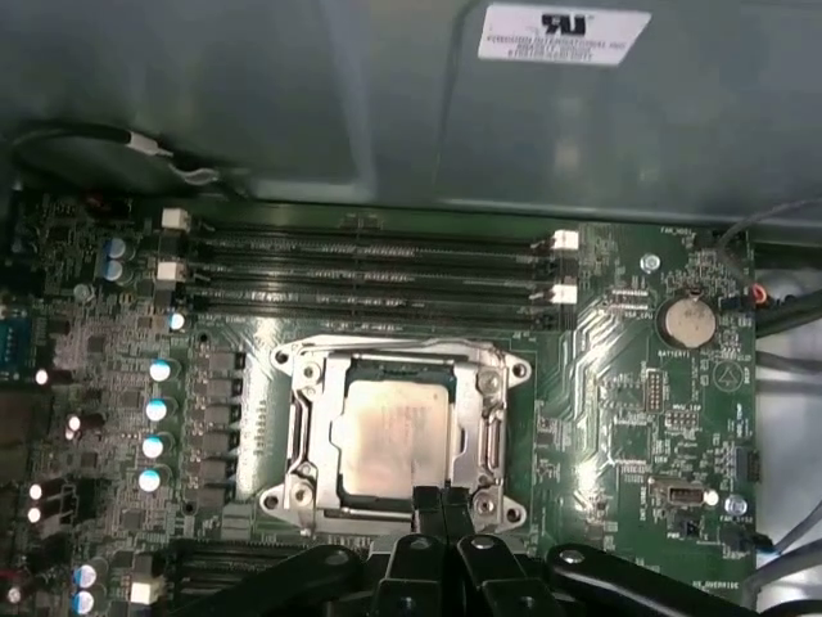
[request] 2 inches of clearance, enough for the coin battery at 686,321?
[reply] Yes
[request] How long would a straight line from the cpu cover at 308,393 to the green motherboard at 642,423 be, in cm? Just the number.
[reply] 13.2
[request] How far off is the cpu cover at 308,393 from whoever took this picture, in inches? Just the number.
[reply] 7.8
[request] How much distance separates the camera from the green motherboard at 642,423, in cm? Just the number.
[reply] 20.1
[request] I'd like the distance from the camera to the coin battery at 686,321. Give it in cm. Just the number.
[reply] 19.9
